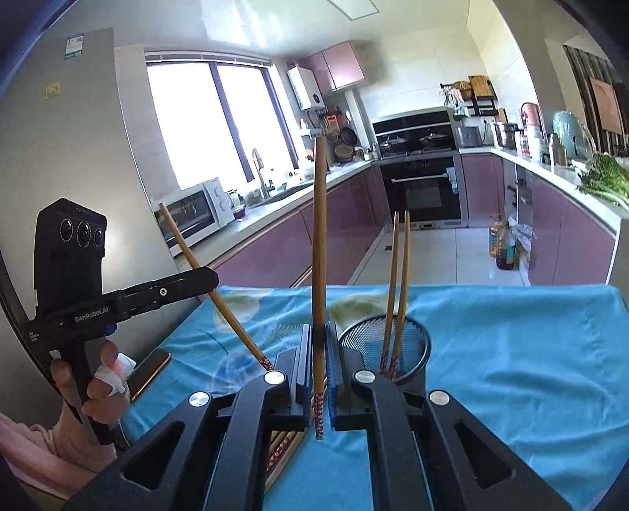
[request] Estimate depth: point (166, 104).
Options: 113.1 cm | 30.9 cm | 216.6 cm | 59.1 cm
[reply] 113.1 cm
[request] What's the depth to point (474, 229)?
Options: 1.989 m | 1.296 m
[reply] 1.989 m
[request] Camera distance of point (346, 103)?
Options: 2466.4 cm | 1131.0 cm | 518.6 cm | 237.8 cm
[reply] 237.8 cm
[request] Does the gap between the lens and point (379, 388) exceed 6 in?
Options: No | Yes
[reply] No
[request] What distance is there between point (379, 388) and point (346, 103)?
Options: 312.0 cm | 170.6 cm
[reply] 312.0 cm
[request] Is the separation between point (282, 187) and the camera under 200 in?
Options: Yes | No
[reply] Yes
